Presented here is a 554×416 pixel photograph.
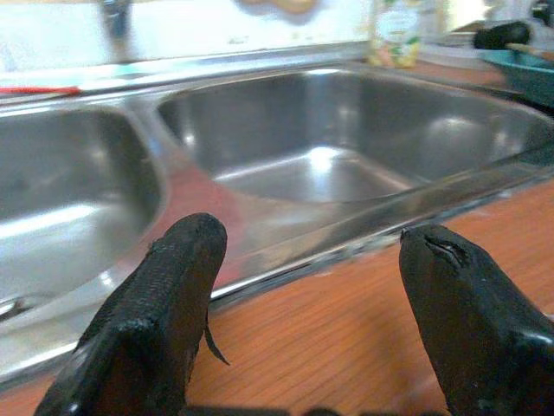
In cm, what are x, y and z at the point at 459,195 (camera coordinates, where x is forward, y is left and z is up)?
(19.9, -10.3, 0.7)

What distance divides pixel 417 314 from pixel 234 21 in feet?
1.954

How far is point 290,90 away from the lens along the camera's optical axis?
0.556 m

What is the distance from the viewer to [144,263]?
2.91 inches

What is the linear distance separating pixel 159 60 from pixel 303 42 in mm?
261

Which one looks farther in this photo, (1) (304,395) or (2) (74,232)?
(2) (74,232)

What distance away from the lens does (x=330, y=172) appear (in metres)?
0.588

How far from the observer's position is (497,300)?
0.211 feet

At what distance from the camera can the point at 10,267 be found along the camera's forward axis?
16.64 inches

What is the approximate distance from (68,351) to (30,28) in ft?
1.718

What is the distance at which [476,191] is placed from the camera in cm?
20.2

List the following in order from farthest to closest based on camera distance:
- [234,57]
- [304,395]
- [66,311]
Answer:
[234,57], [66,311], [304,395]

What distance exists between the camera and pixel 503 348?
5.9 centimetres

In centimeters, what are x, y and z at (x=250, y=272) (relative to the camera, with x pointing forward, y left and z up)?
(14.5, 1.2, -2.7)

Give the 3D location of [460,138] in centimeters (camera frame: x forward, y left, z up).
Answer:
(43.4, -22.8, 8.7)

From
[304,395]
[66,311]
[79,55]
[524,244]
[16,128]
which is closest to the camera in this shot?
[304,395]

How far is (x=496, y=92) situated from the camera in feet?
1.359

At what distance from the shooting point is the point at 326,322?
0.124 meters

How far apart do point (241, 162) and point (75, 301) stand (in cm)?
44.3

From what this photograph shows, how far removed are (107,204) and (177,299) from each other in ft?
1.585

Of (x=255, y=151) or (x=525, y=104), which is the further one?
(x=255, y=151)

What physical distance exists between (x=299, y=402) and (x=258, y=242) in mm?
77

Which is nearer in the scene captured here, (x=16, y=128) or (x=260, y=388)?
(x=260, y=388)
